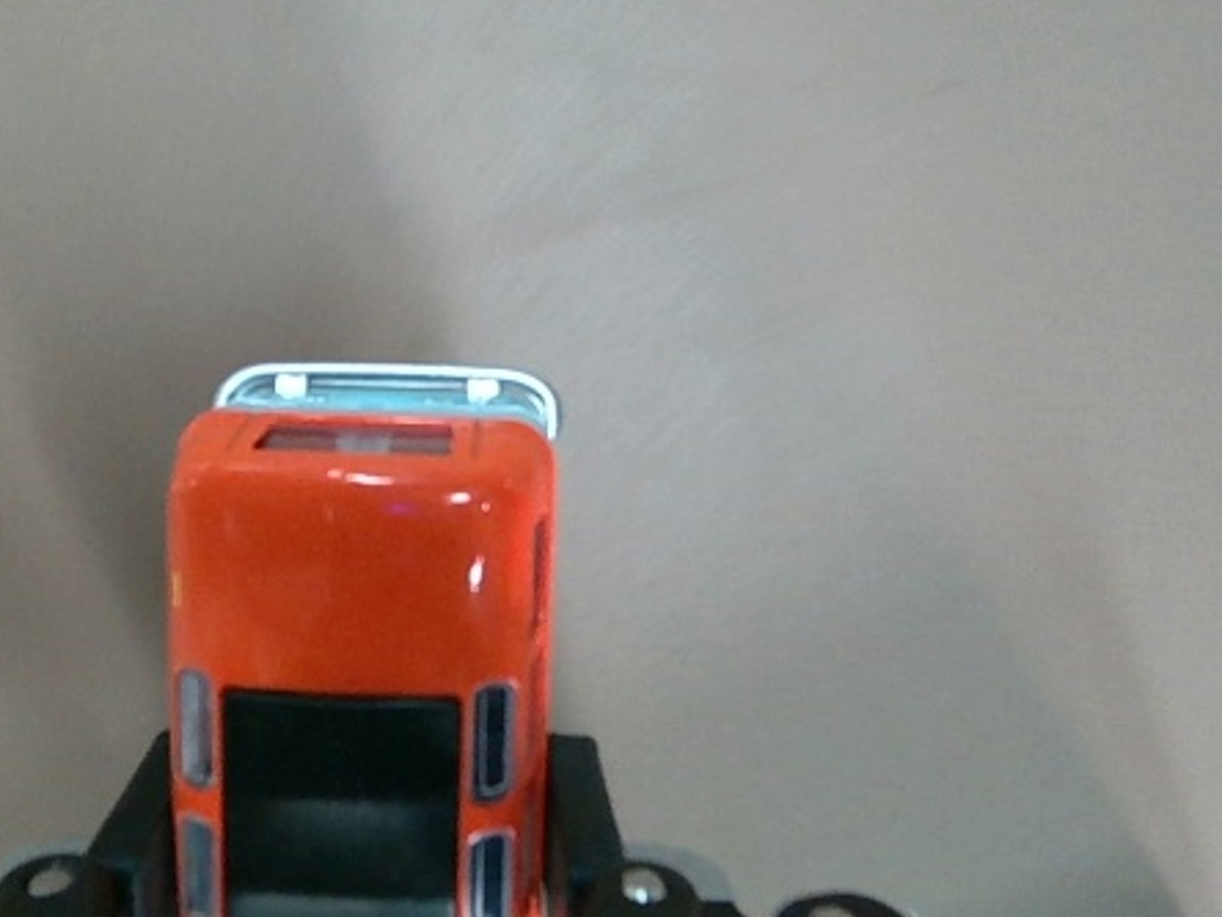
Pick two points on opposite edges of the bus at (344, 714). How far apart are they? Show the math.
Actual size ≈ 4.5 cm
Endpoints: (174, 714), (546, 714)
Apparent size = 546 - 174 = 372 px
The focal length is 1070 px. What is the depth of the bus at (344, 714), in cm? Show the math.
Depth = focal length · actual size / apparent size = 1070 · 4.5 / 372 = 12.9 cm
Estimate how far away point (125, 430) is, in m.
0.22
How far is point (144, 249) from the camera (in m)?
0.21
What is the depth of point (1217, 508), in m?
0.23
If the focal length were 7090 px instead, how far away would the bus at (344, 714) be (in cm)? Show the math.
Depth = focal length · actual size / apparent size = 7090 · 4.5 / 372 = 85.8 cm
